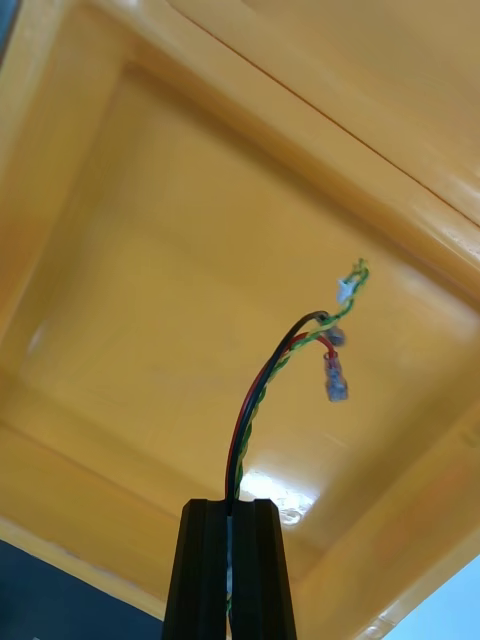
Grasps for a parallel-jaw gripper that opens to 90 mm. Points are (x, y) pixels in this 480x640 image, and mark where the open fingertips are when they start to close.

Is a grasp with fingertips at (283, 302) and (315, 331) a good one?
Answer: No

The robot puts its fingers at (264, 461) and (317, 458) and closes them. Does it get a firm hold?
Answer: No

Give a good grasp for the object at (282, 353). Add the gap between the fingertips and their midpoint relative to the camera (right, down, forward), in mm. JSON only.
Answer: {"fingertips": [[242, 363], [279, 402]], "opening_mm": 34, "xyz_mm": [18, 38, 236]}

